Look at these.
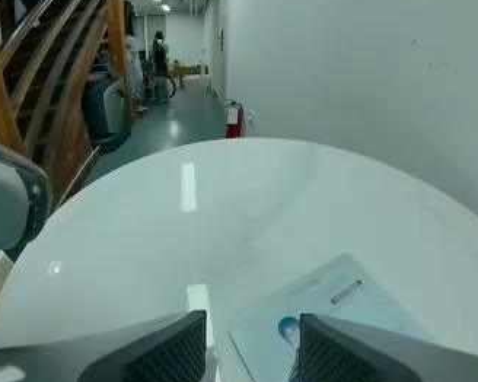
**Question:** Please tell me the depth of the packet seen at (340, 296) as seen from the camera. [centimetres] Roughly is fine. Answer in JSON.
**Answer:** {"value_cm": 13}

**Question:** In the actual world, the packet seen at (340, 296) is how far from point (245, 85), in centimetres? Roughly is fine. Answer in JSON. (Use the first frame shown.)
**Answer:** {"value_cm": 178}

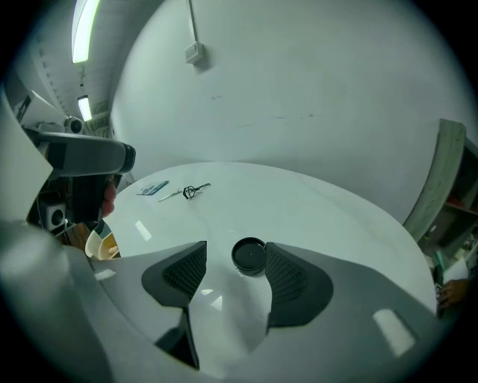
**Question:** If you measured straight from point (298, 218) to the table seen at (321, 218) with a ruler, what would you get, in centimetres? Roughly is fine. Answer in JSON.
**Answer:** {"value_cm": 5}

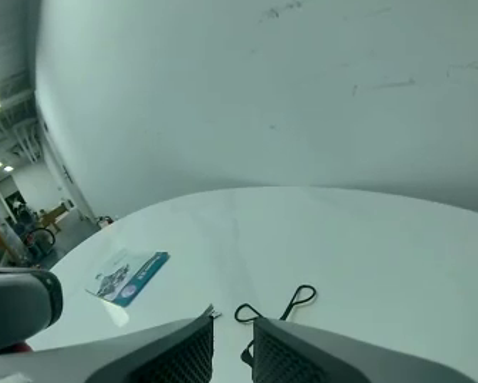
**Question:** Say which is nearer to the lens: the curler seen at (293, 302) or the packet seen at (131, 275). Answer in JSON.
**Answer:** {"value": "curler"}

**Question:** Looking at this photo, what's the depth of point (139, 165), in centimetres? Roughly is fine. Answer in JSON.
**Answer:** {"value_cm": 87}

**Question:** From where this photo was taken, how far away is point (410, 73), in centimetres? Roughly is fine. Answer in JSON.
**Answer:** {"value_cm": 22}

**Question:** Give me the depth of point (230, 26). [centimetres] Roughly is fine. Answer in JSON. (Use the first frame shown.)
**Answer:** {"value_cm": 207}

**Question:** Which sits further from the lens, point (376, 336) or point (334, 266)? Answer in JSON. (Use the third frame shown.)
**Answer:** {"value": "point (334, 266)"}

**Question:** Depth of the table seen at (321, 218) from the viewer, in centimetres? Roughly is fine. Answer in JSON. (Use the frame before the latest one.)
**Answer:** {"value_cm": 18}

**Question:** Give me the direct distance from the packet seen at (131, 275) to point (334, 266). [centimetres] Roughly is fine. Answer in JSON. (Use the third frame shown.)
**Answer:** {"value_cm": 30}

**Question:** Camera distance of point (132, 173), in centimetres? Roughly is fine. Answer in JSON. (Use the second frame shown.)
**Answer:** {"value_cm": 217}

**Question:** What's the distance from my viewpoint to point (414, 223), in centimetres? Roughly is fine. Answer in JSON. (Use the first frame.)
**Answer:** {"value_cm": 20}

